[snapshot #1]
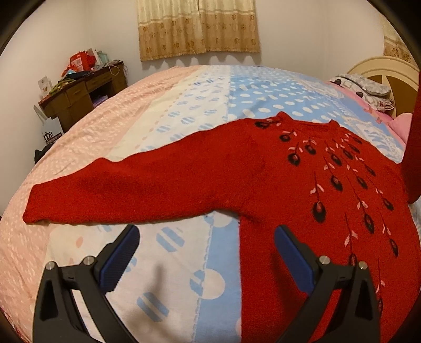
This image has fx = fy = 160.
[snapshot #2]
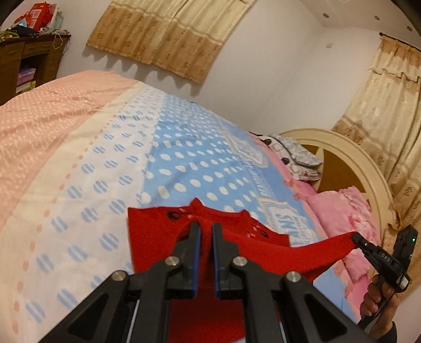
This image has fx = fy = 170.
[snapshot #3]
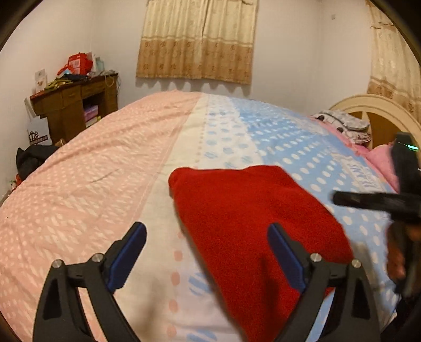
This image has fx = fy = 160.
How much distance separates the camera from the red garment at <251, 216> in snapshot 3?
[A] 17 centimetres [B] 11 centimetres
A

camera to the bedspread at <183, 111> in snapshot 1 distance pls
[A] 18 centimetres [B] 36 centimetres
B

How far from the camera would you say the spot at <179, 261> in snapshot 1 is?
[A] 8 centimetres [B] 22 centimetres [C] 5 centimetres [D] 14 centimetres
D

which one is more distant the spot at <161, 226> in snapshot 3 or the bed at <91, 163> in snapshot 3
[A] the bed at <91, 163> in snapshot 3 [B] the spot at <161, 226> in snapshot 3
A

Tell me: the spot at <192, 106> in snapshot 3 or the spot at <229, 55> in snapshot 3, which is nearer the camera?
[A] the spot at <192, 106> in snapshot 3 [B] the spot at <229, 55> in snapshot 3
A

